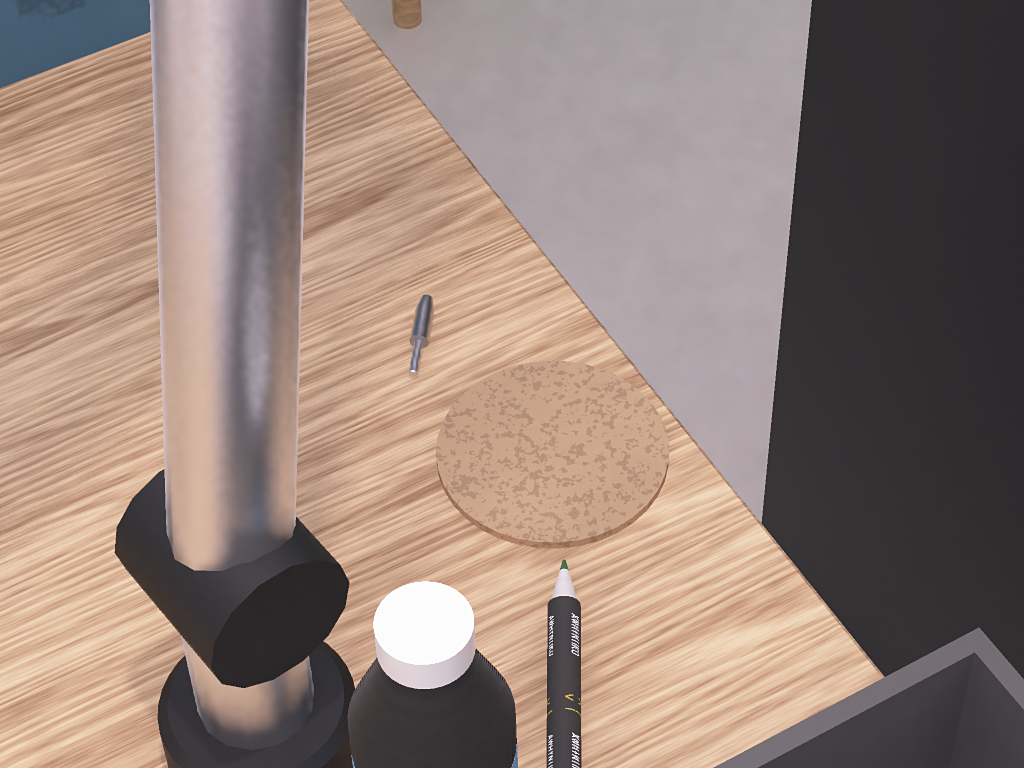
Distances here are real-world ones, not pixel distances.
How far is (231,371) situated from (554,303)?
33.8 centimetres

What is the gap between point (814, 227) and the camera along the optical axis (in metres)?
1.524

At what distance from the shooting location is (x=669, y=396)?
6.508 ft

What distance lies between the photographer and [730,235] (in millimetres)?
2101

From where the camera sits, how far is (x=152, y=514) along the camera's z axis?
2.569 ft

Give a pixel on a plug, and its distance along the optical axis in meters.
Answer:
(420, 331), 1.004 meters

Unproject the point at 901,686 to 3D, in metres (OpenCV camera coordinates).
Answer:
(0.122, 0.095, 0.754)

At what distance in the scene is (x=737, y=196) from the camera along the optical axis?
213.1cm

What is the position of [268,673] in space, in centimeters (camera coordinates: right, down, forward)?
(-8.0, 9.5, 79.4)

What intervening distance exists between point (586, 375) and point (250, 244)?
0.341m

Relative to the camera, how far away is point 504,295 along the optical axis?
3.371ft

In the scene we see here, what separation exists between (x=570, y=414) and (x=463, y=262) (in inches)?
3.94

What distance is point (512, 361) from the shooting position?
1.003 meters

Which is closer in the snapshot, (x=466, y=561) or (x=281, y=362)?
(x=281, y=362)

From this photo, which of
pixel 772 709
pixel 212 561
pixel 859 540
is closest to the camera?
pixel 212 561

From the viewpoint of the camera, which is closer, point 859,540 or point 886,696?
point 886,696

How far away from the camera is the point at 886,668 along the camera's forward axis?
1697 millimetres

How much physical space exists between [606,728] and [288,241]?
284 mm
